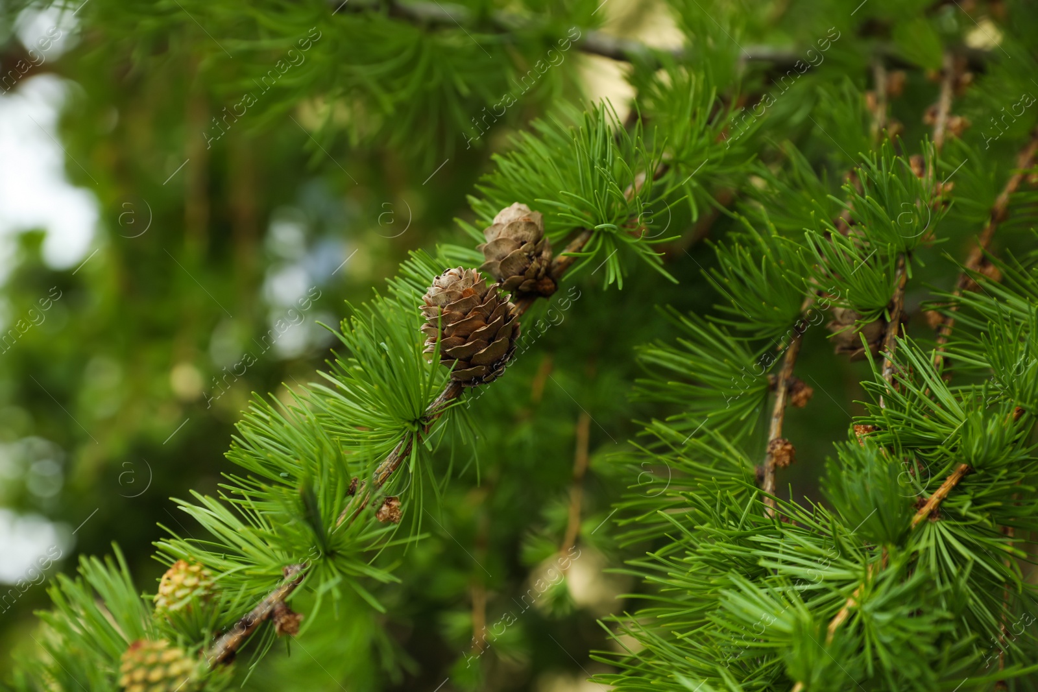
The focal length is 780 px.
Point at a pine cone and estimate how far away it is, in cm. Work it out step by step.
Location: (470, 326)
Edge pixels: (449, 269), (490, 380)
Size in the image = √((490 - 449)² + (380 - 269)²) = 118 px
Real size ≈ 3.0 cm
Distance = focal length × real size / size in the image = 780 × 3.0 / 118 = 19.8 cm
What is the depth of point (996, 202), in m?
0.253
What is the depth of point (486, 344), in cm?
19.7
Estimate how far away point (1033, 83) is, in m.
0.273
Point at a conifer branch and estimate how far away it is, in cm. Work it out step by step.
Location: (368, 488)
Edge pixels: (212, 665), (591, 233)
Size in the image = √((591 - 212)² + (665 - 233)²) = 575 px
Real size ≈ 14.2 cm
Distance = focal length × real size / size in the image = 780 × 14.2 / 575 = 19.3 cm
